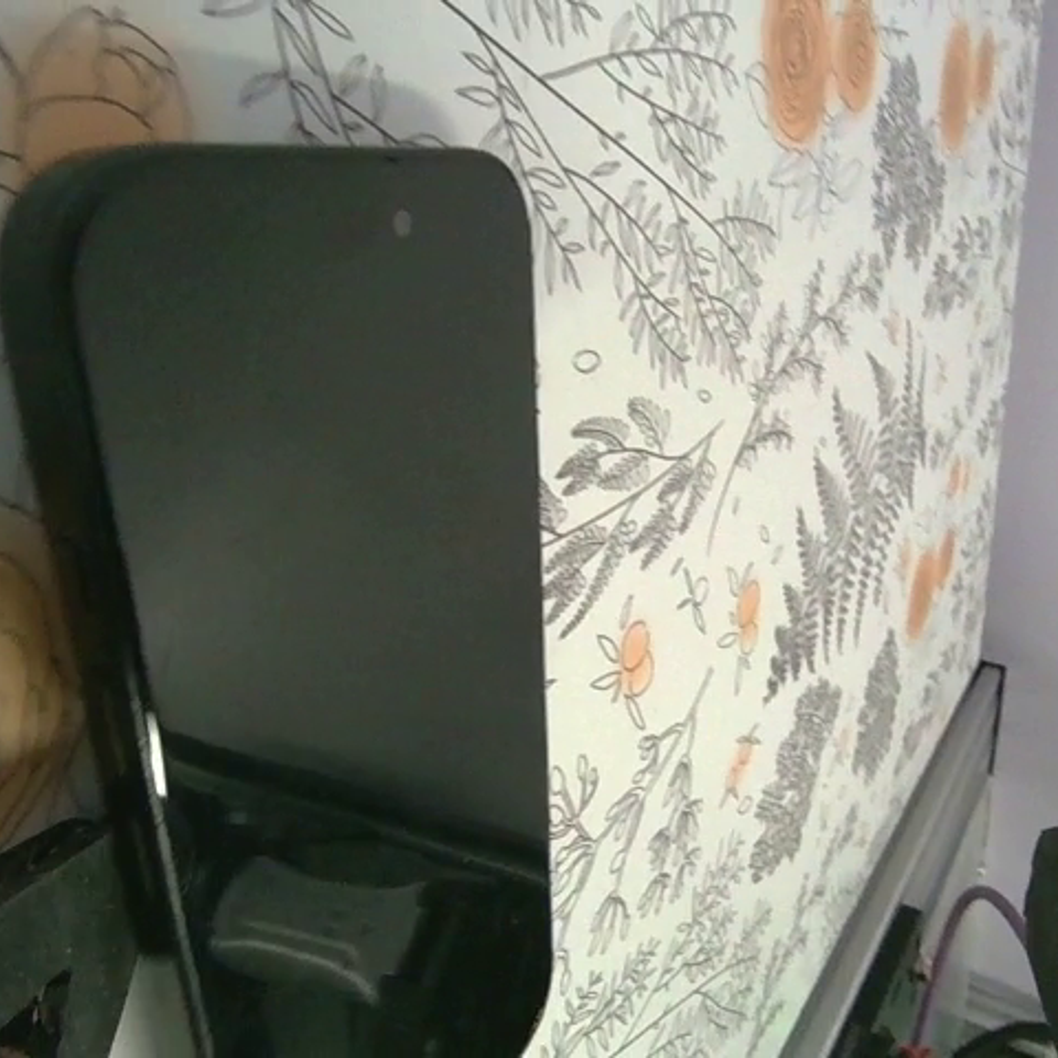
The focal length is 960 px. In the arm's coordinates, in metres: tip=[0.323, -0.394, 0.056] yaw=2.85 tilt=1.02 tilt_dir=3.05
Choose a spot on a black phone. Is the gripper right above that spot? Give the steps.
Black phone: pixel (267, 303)
Spot straight below the gripper: (355, 785)
Error right in the image ≈ -0.008 m
Error up in the image ≈ 0.055 m
Image right, in the arm's axes = (cos(yaw), sin(yaw)) = (cos(2.85), sin(2.85)) = (-0.958, 0.287)
Image up, in the arm's axes = (-sin(yaw), cos(yaw)) = (-0.287, -0.958)
Move = error right × image right + error up × image up = -0.008 × (-0.958, 0.287) + 0.055 × (-0.287, -0.958) = (-0.008, -0.055) m
New position = tip + move = (0.323, -0.394) + (-0.008, -0.055) = (0.315, -0.449) m
Length of the move = √((-0.008)² + (-0.055)²) = 0.056 m
Lined up (within 0.02 m)? 0.056 ≥ 0.02, so no
